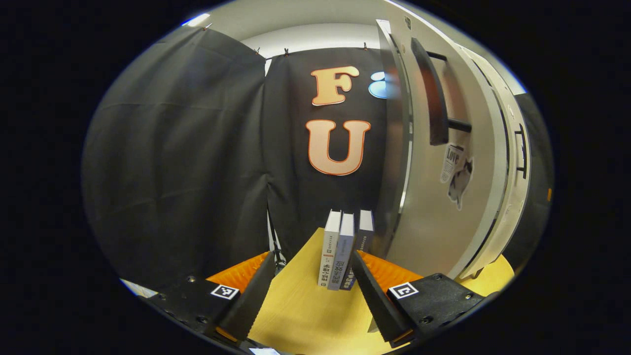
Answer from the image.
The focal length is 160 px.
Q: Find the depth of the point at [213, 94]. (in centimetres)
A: approx. 50.1 cm
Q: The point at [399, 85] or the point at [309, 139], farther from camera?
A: the point at [309, 139]
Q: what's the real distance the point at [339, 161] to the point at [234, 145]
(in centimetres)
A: approx. 52.3 cm
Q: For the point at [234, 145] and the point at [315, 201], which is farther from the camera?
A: the point at [315, 201]
